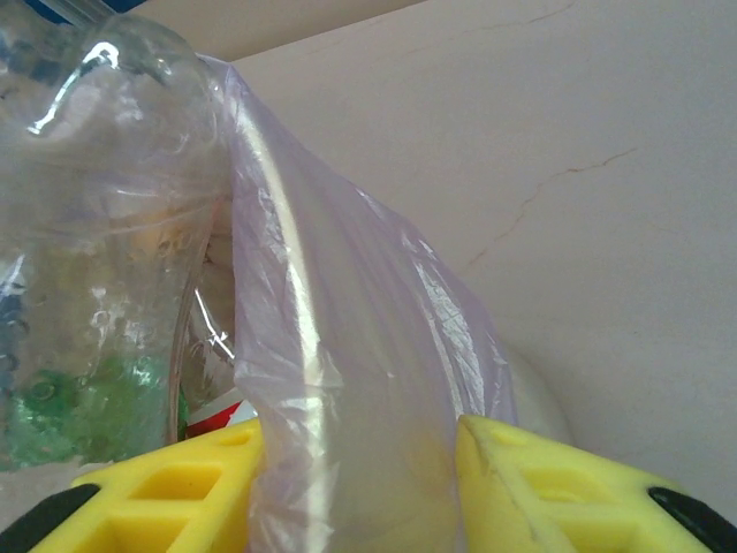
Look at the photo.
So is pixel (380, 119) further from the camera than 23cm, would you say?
yes
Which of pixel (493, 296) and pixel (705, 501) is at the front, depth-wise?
pixel (705, 501)
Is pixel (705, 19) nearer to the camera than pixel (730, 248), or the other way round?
pixel (730, 248)
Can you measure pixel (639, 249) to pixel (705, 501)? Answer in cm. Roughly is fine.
16cm
